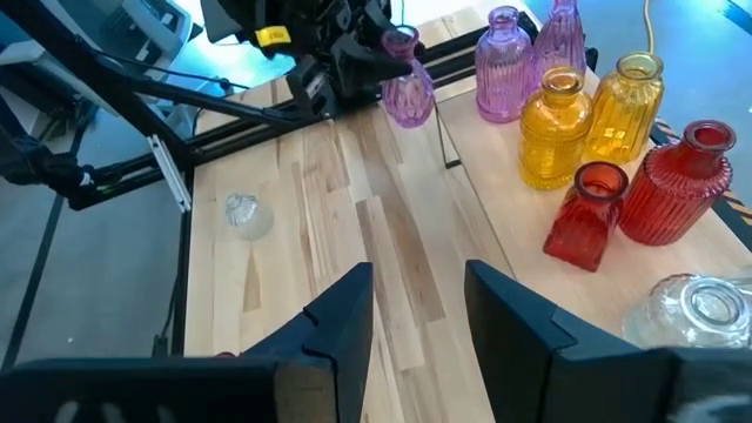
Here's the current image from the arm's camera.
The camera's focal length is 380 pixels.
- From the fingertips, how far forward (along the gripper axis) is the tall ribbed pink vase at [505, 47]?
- 34.2cm.
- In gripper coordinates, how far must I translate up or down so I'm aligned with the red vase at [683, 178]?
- 2.1cm down.
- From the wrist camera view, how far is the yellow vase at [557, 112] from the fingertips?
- 29.3cm.
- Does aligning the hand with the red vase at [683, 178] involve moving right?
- Yes.
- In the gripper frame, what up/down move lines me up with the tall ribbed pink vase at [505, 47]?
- 7.8cm up.
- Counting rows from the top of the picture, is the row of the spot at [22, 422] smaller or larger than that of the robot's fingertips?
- Larger.
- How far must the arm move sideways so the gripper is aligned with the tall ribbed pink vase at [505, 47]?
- 11.8cm right.
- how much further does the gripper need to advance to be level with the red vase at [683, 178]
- 18.3cm.
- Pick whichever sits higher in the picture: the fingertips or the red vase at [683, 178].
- The red vase at [683, 178].
